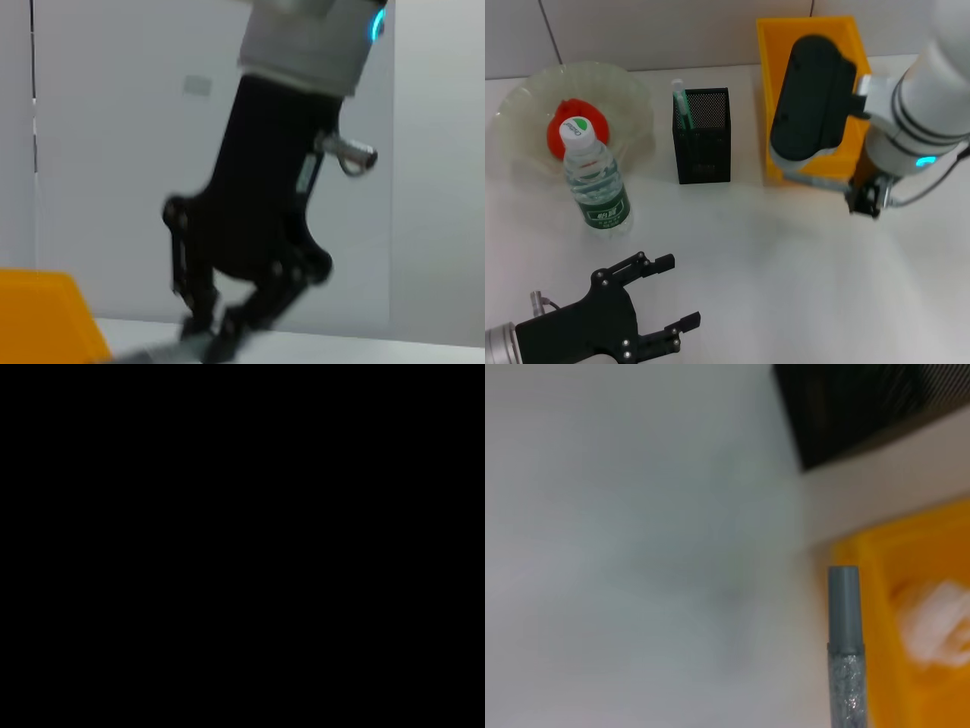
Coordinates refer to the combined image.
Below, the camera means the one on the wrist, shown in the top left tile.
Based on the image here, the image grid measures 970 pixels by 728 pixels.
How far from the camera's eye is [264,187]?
365 mm

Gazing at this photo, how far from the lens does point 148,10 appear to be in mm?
821

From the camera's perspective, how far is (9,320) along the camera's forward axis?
0.474 m

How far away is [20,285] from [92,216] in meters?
0.382

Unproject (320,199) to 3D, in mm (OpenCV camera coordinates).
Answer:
(79, 18, 806)

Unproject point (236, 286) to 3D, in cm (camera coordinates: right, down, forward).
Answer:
(-0.6, 11.1, 82.3)

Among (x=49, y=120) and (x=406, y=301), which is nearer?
(x=49, y=120)

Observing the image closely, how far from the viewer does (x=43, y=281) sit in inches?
18.41

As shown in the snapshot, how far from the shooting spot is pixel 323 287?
0.811m

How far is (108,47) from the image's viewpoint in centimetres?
83.2

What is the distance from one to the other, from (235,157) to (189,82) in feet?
1.524

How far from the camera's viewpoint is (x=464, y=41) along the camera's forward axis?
2153mm

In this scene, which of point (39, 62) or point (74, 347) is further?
point (39, 62)

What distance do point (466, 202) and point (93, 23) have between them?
157.9 cm

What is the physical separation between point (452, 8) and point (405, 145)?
0.379m

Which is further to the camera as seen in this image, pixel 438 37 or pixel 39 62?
pixel 438 37

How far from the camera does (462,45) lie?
215.5 centimetres
